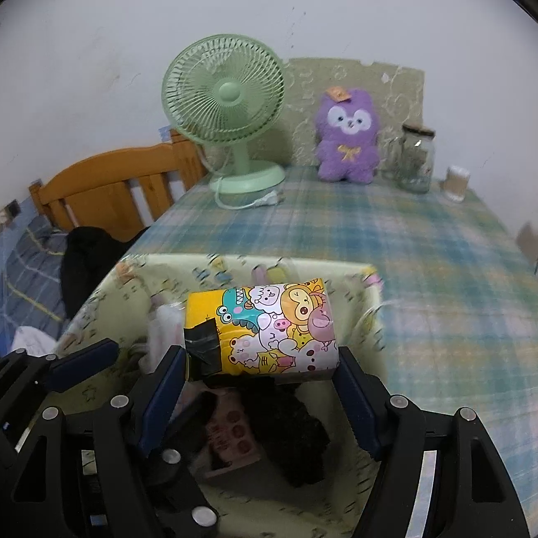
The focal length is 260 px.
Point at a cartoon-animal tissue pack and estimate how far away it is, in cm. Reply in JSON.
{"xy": [273, 329], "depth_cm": 11.8}
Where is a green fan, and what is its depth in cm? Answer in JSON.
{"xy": [223, 88], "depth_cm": 31.3}
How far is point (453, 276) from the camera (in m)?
0.26
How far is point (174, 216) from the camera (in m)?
0.46
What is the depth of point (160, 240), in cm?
40.0
